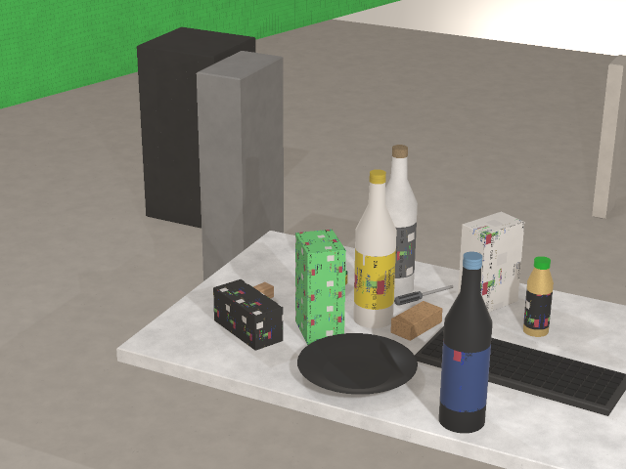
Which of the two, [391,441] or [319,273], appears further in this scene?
[391,441]

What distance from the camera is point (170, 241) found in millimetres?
4200

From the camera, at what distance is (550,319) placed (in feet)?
7.58

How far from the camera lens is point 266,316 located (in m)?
2.18

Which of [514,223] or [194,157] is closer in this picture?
[514,223]

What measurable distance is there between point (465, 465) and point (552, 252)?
1328mm

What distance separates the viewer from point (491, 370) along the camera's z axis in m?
2.10

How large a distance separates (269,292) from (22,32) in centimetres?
350.4

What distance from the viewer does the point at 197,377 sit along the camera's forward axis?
84.15 inches

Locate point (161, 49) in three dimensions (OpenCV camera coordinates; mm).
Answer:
(-514, -630, 4094)

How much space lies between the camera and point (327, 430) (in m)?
3.14

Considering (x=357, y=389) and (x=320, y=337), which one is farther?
(x=320, y=337)

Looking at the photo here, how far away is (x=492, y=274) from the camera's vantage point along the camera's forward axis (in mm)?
2299

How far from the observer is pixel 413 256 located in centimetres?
237.7

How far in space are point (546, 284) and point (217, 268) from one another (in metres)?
1.73

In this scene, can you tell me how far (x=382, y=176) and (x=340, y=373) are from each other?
0.36 m

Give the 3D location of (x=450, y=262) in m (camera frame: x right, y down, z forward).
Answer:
(0.464, 0.094, 4.064)
